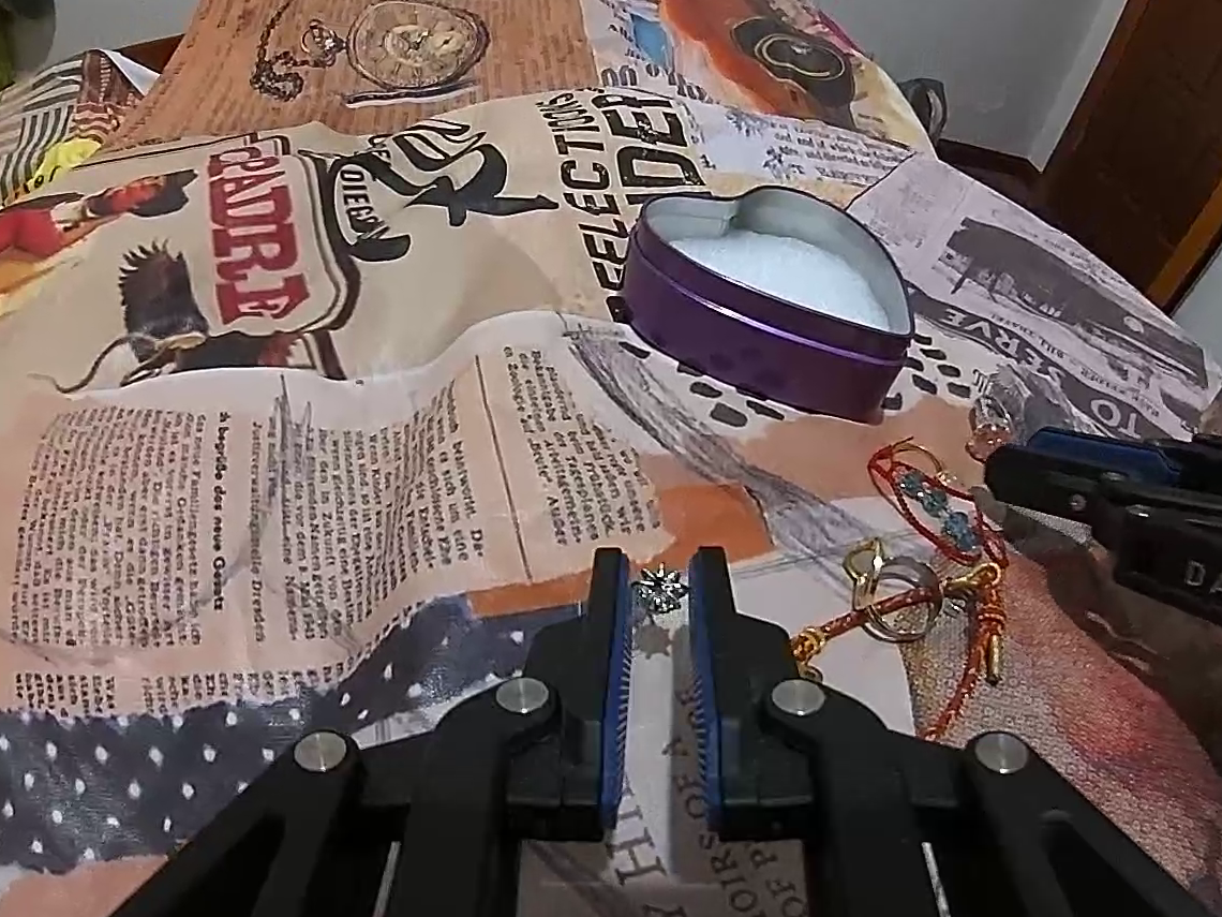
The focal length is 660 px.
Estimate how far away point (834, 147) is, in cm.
36.3
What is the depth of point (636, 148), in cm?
30.0
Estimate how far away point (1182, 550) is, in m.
0.108
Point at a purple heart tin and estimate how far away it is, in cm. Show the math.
Position in the image: (789, 354)
Endpoints: (629, 244), (911, 338)
Span in pixels = √((911 − 629)² + (338 − 244)²) = 297 px
Actual span ≈ 9.4 cm
Depth = focal length × actual span ÷ span in pixels = 660 × 9.4 ÷ 297 = 20.9 cm
